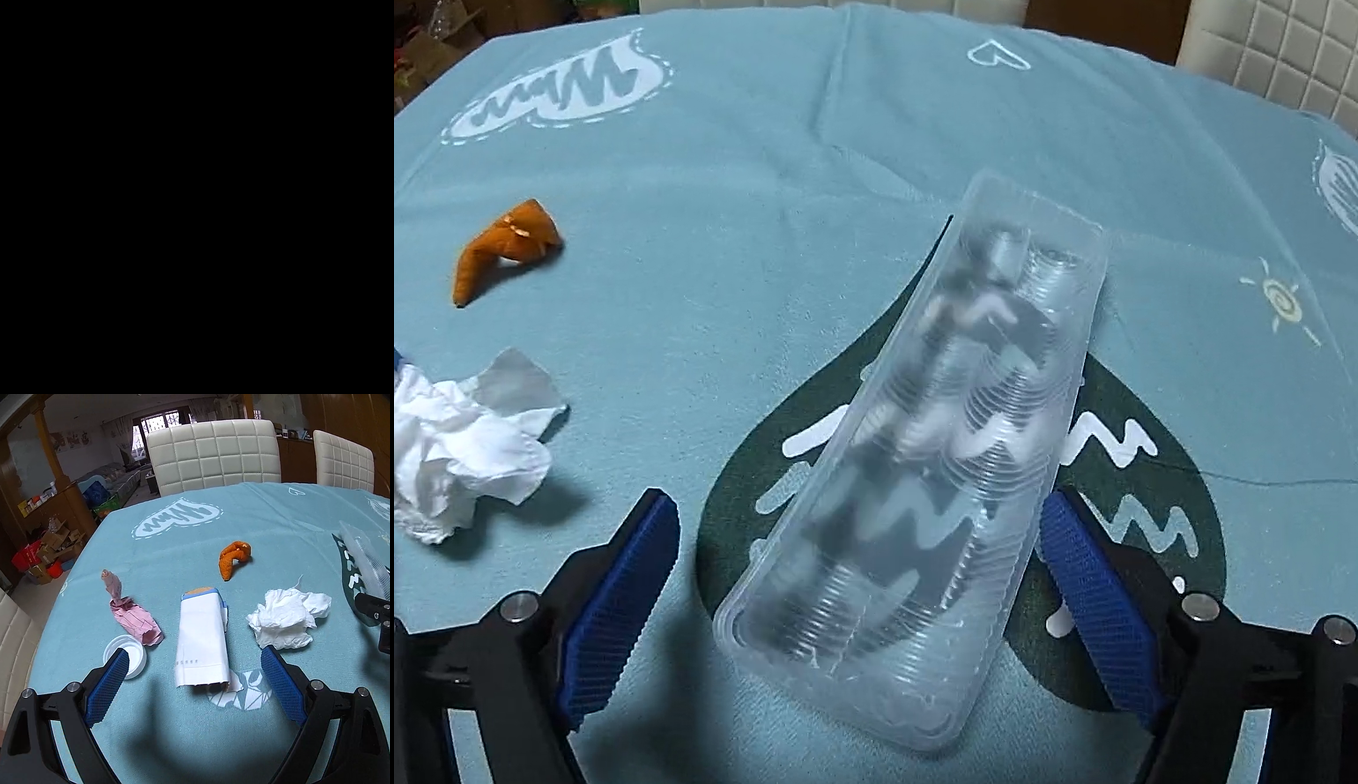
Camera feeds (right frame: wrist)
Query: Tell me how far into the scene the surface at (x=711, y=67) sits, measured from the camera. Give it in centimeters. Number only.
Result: 27.8
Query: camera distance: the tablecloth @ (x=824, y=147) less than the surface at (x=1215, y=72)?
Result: Yes.
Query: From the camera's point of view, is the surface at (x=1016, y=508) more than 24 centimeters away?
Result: No.
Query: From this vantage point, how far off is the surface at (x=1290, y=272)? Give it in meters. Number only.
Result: 0.211
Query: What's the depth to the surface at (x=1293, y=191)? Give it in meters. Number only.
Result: 0.260
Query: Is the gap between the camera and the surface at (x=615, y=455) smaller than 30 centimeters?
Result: Yes.
